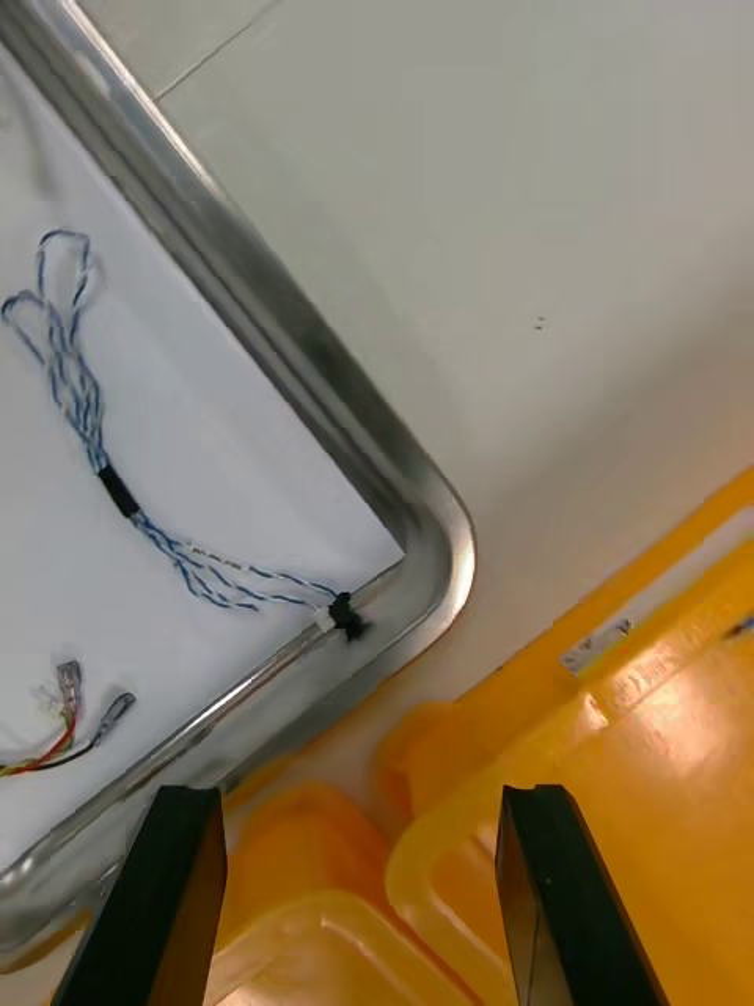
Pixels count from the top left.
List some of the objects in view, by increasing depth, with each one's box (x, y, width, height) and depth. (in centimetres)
1. white paper sheet: [0, 49, 401, 820]; 22.2 cm
2. metal tray: [0, 0, 476, 970]; 22.7 cm
3. blue white twisted cable: [0, 229, 339, 382]; 23.4 cm
4. yellow plastic bin: [374, 467, 380, 363]; 23.6 cm
5. red yellow black wire: [0, 709, 79, 69]; 23.8 cm
6. yellow plastic bin: [206, 891, 268, 115]; 24.2 cm
7. yellow plastic bin: [386, 541, 368, 465]; 27.3 cm

